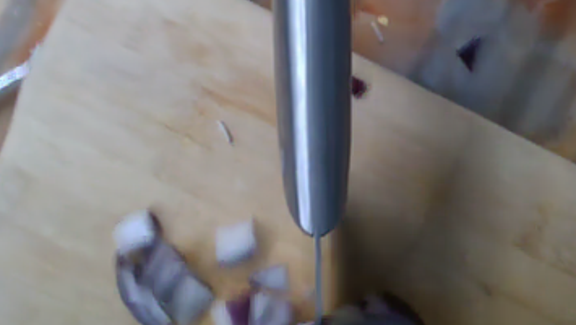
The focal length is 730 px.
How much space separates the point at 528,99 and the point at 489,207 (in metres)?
0.049

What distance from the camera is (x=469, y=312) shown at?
0.282 metres

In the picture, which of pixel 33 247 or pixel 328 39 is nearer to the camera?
pixel 328 39

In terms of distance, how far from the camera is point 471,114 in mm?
278

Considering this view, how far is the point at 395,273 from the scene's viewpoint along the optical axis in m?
0.282

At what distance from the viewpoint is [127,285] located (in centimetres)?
27.8

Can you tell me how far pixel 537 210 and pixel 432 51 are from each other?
75mm

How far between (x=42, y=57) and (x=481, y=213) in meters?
0.178

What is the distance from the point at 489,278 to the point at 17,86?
202 mm

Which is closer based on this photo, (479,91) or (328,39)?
(328,39)

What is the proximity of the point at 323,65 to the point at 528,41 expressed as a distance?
0.162 meters

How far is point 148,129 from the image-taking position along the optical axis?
28.4 centimetres

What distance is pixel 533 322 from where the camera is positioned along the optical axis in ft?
0.920

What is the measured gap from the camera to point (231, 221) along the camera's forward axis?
11.20 inches

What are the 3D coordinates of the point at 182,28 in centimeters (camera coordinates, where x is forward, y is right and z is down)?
(28.1, -4.0, -5.1)

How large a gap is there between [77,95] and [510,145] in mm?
167

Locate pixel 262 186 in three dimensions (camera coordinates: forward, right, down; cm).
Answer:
(28.3, -1.0, 0.9)

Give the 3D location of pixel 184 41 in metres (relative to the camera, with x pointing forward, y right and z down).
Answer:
(0.282, -0.040, -0.046)

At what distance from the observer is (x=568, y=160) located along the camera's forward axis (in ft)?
0.910

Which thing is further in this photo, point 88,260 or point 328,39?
point 88,260

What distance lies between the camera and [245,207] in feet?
0.931
